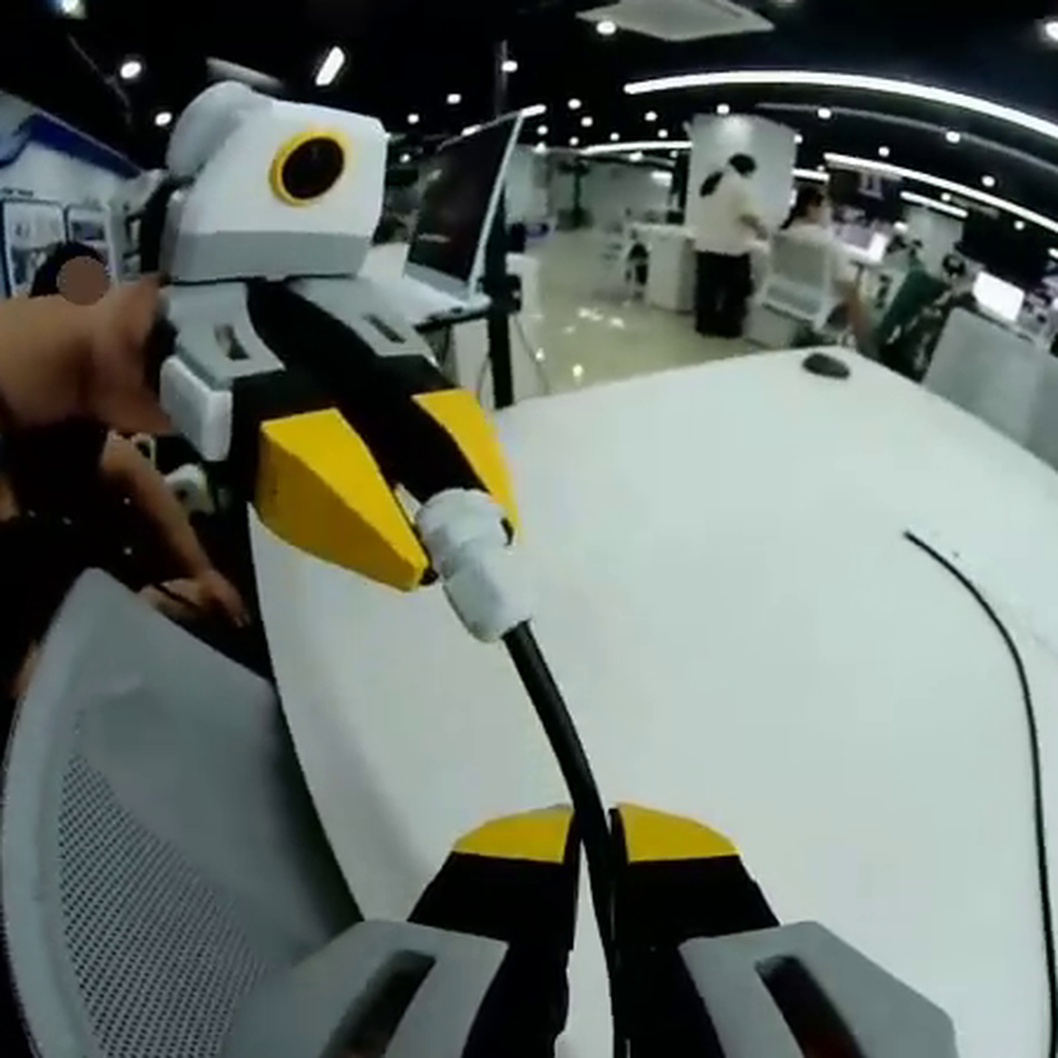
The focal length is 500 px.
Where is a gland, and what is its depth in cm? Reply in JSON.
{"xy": [471, 563], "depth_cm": 9.8}
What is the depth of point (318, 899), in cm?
20.7
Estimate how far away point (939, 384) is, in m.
0.834
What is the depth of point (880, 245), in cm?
253.9
